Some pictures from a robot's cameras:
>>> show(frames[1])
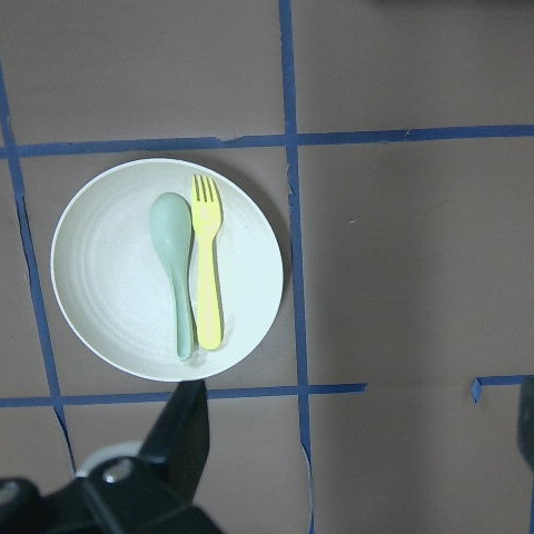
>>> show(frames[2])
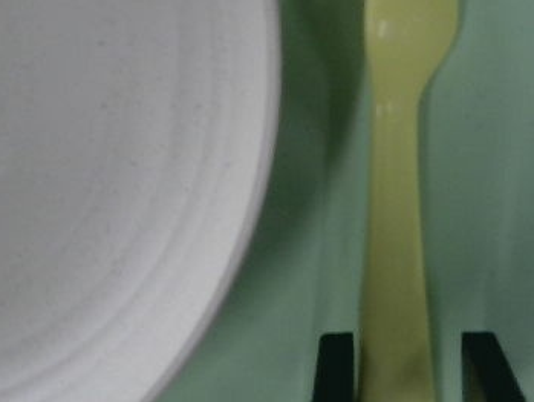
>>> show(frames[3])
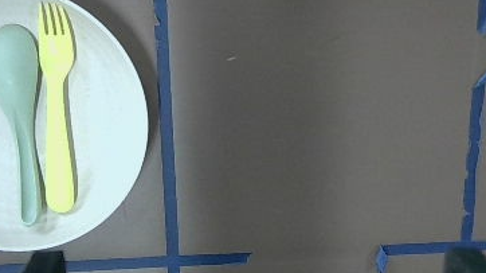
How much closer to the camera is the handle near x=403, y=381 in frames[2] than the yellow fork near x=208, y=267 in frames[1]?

0.297 m

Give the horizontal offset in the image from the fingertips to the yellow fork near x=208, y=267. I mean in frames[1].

0.121 m left

